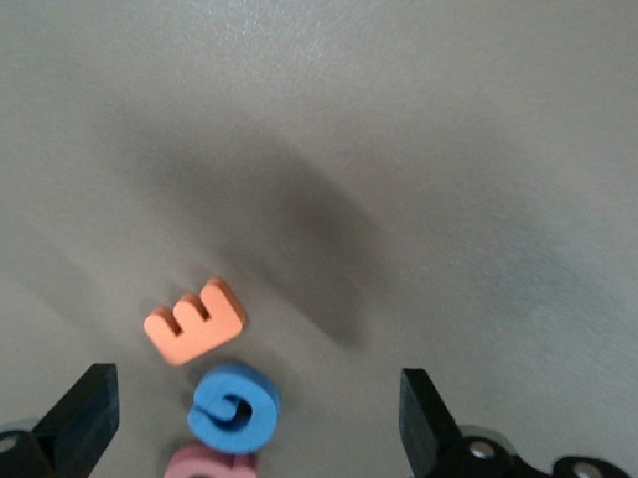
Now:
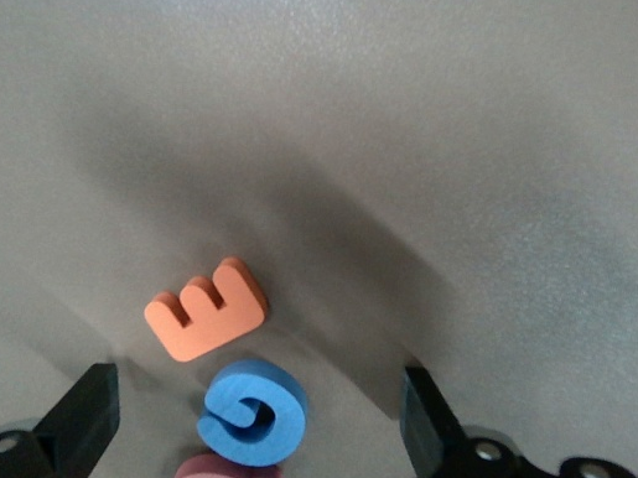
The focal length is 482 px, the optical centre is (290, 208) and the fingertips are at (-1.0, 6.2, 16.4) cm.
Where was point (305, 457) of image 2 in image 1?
[278, 445]
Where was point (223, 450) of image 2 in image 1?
[209, 440]
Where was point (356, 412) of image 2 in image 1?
[321, 406]
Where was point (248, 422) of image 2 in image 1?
[230, 416]
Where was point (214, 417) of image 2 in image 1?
[202, 412]
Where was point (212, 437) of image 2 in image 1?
[199, 429]
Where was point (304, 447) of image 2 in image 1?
[276, 437]
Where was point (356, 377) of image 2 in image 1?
[323, 374]
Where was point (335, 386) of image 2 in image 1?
[303, 383]
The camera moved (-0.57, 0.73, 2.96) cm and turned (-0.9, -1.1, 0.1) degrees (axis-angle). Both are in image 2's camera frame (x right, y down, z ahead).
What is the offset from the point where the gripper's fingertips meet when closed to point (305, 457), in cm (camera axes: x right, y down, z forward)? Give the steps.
In image 1: (278, 445)
Lens distortion: small
Without the rotation = (278, 445) rotated by (0.9, 1.1, -0.1) degrees = (288, 436)
Shift in y = 436 - 457 = -21 px
Pixels from centre = 436 - 208 = 228 px
Depth = (focal length · move down - pixels from centre · move ahead) / shift = (482 · 0.73 - 228 · 2.96) / (-21) = (351.86 - 674.88) / (-21) = -323.02 / (-21) = 15.4 cm
Right of the camera = (x - centre x) · depth / focal length = (305 - 290) · 15.4 / 482 = 0.5 cm
Down from the camera = (y - centre y) · depth / focal length = (457 - 208) · 15.4 / 482 = 8.0 cm
Offset = (right, down, depth) - fingertips = (0.5, 8.0, 15.4) - (-1.0, 6.2, 16.4) = (1.5, 1.8, -1.0) cm
If I closed now, would that point be between the fingertips? maybe
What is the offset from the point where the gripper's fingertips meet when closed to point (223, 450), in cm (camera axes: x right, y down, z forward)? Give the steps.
In image 1: (209, 440)
Lens distortion: small
Without the rotation = (209, 440) rotated by (0.9, 1.1, -0.1) degrees = (219, 430)
Shift in y = 430 - 450 = -20 px
Pixels from centre = 430 - 208 = 222 px
Depth = (focal length · move down - pixels from centre · move ahead) / shift = (482 · 0.73 - 222 · 2.96) / (-20) = (351.86 - 657.12) / (-20) = -305.26 / (-20) = 15.3 cm
Right of the camera = (x - centre x) · depth / focal length = (223 - 290) · 15.3 / 482 = -2.1 cm
Down from the camera = (y - centre y) · depth / focal length = (450 - 208) · 15.3 / 482 = 7.7 cm
Offset = (right, down, depth) - fingertips = (-2.1, 7.7, 15.3) - (-1.0, 6.2, 16.4) = (-1.1, 1.5, -1.1) cm
If I closed now, would that point be between the fingertips? maybe
